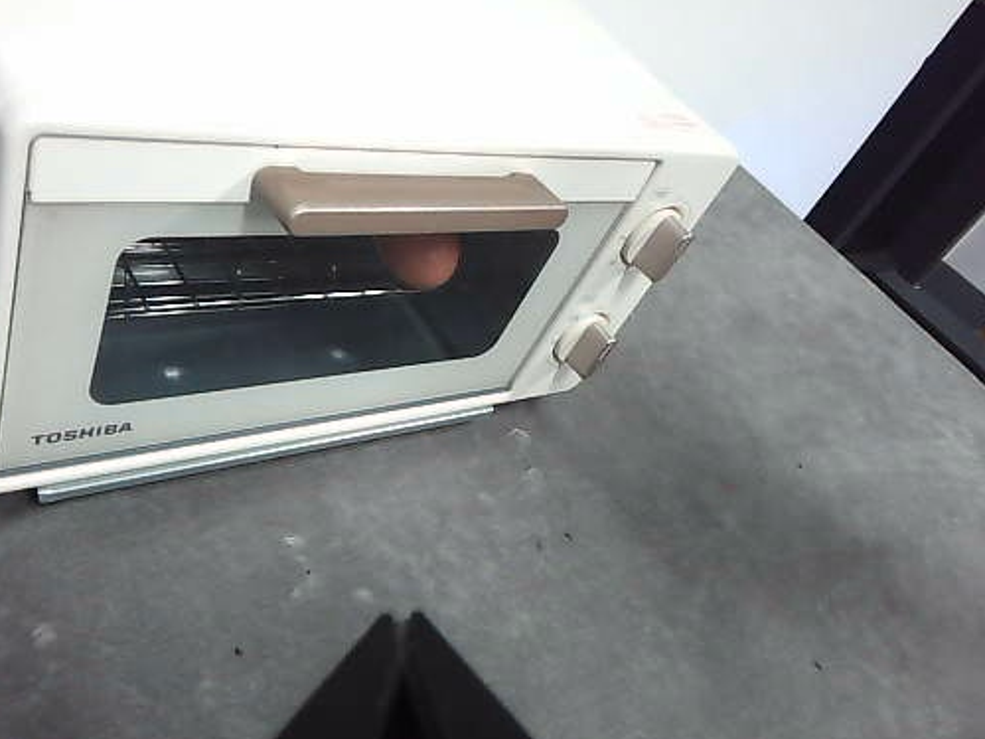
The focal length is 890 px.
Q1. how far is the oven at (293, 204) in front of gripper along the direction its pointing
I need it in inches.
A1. 8.0

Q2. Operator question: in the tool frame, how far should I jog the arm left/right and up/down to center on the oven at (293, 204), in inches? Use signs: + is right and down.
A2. [-1.5, -1.3]

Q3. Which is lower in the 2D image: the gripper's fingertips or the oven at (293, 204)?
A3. the gripper's fingertips

